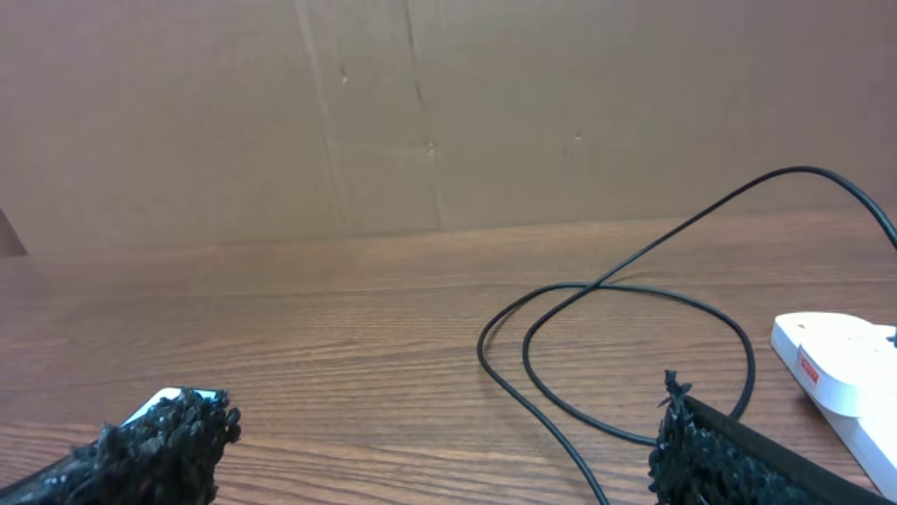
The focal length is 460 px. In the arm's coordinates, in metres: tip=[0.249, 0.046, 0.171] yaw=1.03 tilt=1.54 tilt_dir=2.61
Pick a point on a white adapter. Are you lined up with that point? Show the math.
White adapter: pixel (836, 349)
Spot straight below the gripper: below the picture
Error right in the picture: about 0.210 m
Error up in the picture: about 0.141 m
Picture right, in the arm's axes = (cos(yaw), sin(yaw)) = (cos(1.03), sin(1.03)) = (0.515, 0.857)
Picture up, in the arm's axes = (-sin(yaw), cos(yaw)) = (-0.857, 0.515)
Move = error right * picture right + error up * picture up = 0.210 * (0.515, 0.857) + 0.141 * (-0.857, 0.515) = (-0.013, 0.253) m
Goal = tip + move = (0.249, 0.046) + (-0.013, 0.253) = (0.236, 0.299) m
Length of the move = sqrt((-0.013)^2 + 0.253^2) = 0.253 m
Lined up (within 0.02 m)? 0.253 >= 0.02, so no
